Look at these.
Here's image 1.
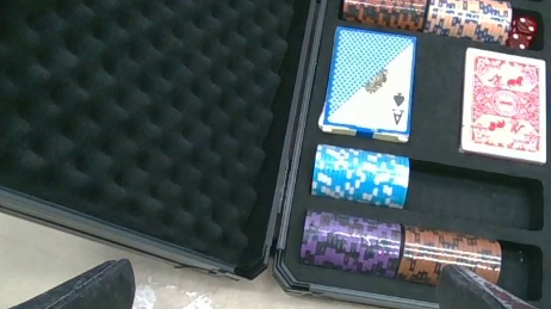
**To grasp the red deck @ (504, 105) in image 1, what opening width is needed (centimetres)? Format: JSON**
{"value_cm": 6.6}

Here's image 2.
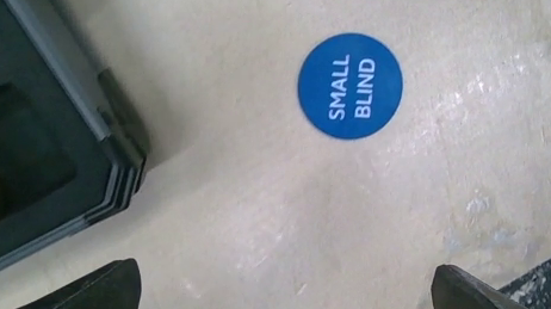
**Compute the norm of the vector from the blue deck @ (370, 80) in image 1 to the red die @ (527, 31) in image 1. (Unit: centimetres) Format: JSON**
{"value_cm": 15.5}

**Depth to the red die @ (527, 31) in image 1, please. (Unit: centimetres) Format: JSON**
{"value_cm": 44.1}

